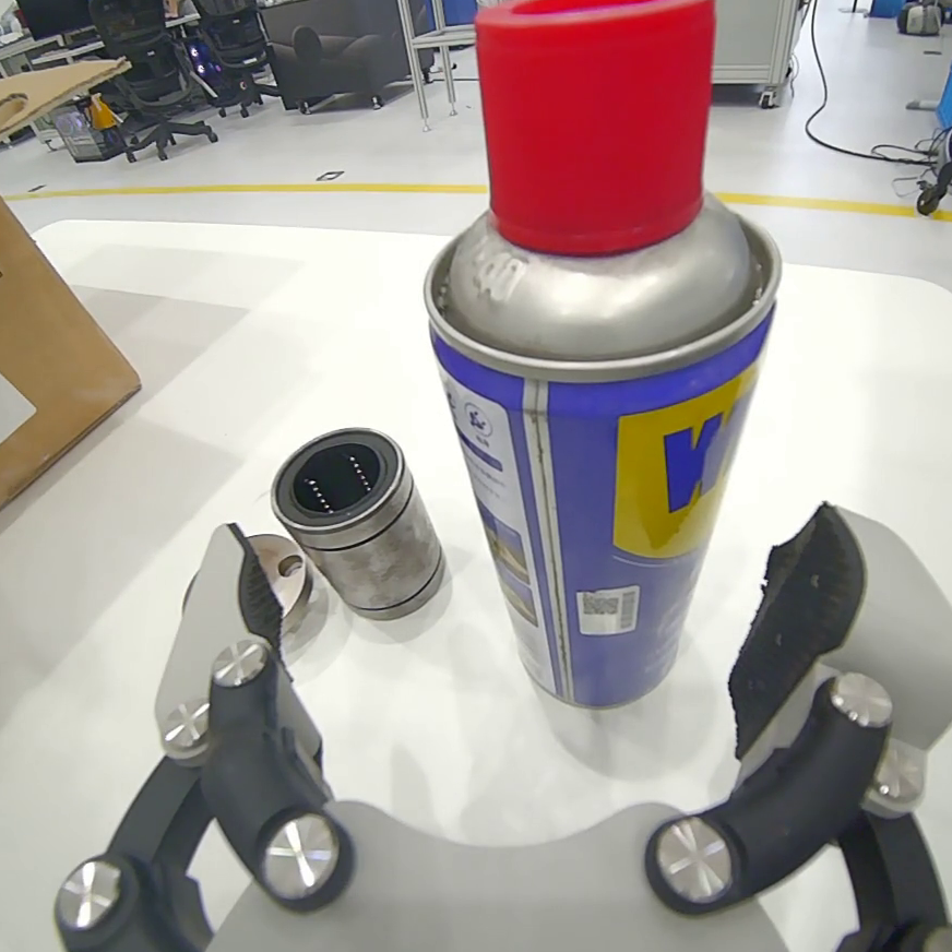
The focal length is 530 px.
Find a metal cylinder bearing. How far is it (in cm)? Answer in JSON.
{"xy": [358, 531], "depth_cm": 18.3}
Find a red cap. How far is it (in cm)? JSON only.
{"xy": [593, 118], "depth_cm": 6.5}
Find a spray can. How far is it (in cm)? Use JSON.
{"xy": [606, 424], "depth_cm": 8.2}
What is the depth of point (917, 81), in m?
2.47
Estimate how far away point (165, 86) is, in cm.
355.3
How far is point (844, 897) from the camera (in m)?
0.15
